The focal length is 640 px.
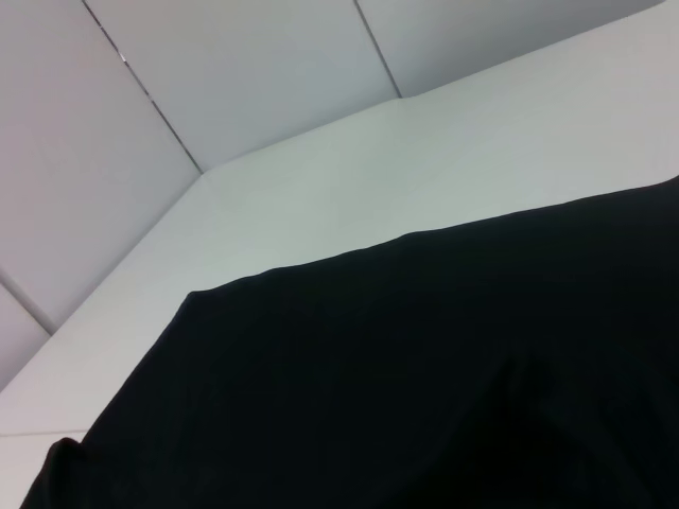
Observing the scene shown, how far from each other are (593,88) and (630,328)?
0.367 metres

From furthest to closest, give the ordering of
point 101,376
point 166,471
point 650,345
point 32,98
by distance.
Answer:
point 32,98
point 101,376
point 166,471
point 650,345

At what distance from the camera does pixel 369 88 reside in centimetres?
95.0

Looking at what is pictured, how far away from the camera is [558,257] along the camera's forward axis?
46.4 cm

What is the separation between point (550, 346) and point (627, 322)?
0.046 meters

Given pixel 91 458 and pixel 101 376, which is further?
pixel 101 376

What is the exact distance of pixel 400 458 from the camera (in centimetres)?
38.6

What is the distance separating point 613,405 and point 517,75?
550mm

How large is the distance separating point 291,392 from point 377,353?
2.92 inches

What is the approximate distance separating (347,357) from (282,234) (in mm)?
294

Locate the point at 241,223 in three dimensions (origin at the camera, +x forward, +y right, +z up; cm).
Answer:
(85.8, -13.9, 4.5)

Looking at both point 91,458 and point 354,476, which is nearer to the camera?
point 354,476

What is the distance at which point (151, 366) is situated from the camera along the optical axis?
64.0 cm

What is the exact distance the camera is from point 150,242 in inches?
39.07

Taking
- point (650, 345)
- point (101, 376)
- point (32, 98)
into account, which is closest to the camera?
point (650, 345)

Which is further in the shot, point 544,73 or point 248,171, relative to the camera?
point 248,171

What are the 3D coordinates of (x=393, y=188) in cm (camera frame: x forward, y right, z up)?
(71.0, 5.2, 7.6)

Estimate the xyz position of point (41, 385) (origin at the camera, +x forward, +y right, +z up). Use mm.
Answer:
(751, -351, -149)

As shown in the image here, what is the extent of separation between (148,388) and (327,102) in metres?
0.545

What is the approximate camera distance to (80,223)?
93.5 centimetres

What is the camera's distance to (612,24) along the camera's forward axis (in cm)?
78.4

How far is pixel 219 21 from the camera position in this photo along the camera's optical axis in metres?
0.946

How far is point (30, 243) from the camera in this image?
872 millimetres
